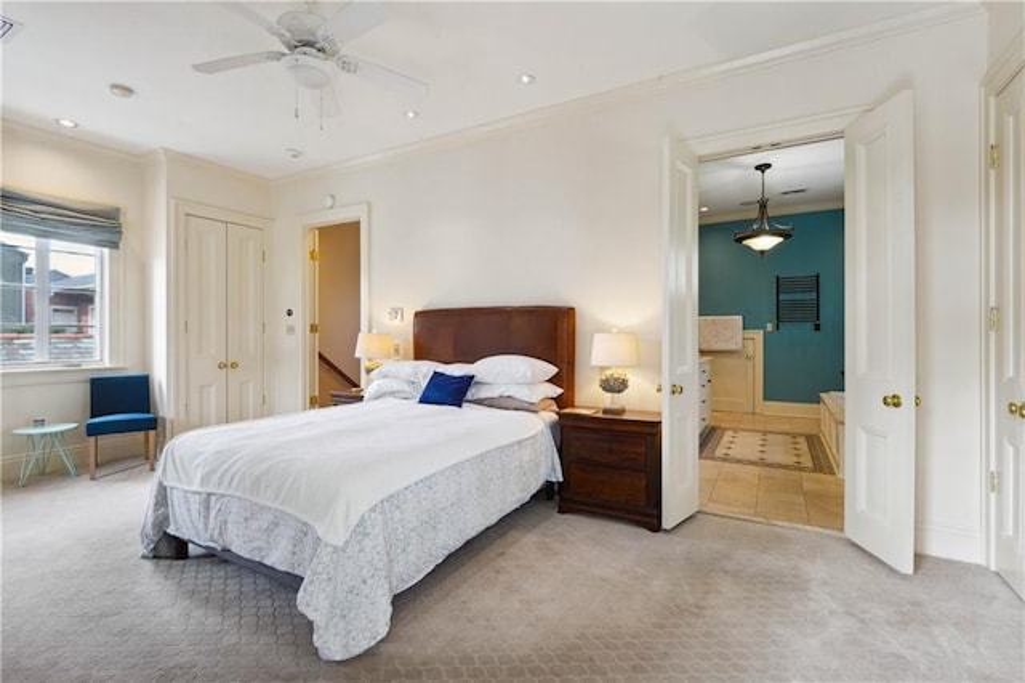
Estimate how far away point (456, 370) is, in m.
3.801
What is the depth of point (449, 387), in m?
3.553
